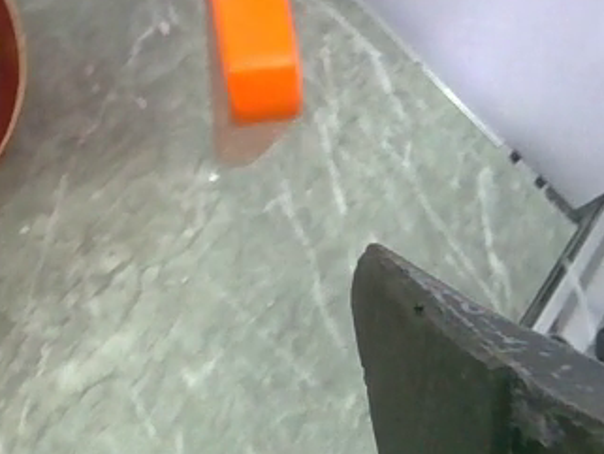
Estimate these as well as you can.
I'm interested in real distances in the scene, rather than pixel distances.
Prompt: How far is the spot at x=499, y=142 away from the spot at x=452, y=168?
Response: 7.5 cm

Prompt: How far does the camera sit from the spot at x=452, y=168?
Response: 65.2 cm

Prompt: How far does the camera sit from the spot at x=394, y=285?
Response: 12.7 cm

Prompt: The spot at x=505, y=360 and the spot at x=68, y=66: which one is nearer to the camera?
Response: the spot at x=505, y=360

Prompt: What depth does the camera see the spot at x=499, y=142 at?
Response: 70.4 cm

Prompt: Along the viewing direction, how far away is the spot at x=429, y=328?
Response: 11.0 cm

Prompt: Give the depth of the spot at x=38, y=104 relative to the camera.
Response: 46.9 cm

